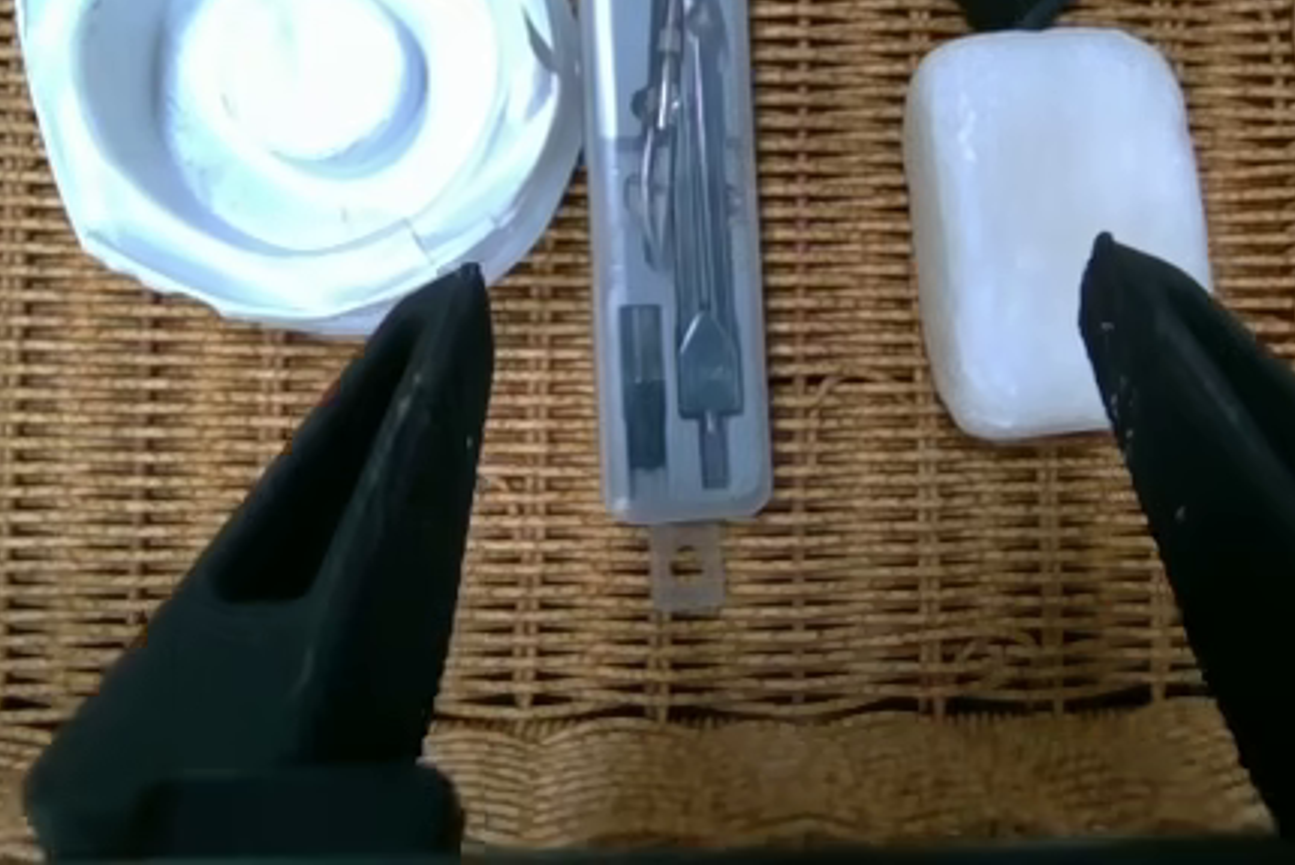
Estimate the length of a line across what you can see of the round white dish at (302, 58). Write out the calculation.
Real span ≈ 9.9 cm
Edge pixels: (22, 69), (573, 69)
Span in the image = 573 - 22 = 551 px
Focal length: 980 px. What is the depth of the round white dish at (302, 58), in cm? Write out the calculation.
Depth = focal length · real span / span in the image = 980 · 9.9 / 551 = 17.6 cm
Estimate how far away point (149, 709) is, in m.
0.065
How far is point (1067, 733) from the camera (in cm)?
21.1
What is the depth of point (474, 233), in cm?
18.0
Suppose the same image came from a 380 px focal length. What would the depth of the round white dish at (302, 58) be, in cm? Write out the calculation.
Depth = focal length · real span / span in the image = 380 · 9.9 / 551 = 6.8 cm
